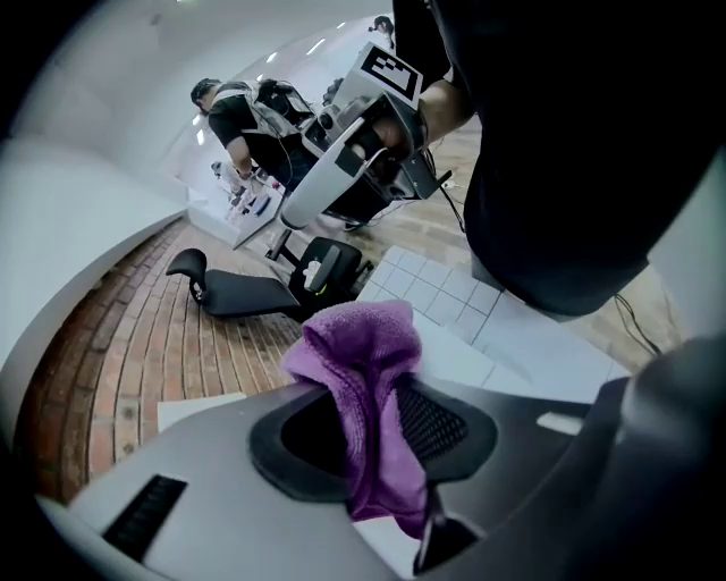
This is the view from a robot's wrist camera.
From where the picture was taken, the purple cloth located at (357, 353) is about 0.3 ft away.
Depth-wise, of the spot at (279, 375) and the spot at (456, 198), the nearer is the spot at (279, 375).
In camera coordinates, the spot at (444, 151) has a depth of 5.0 ft.
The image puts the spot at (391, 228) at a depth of 5.1 ft.
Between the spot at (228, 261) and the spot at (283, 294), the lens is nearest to the spot at (283, 294).
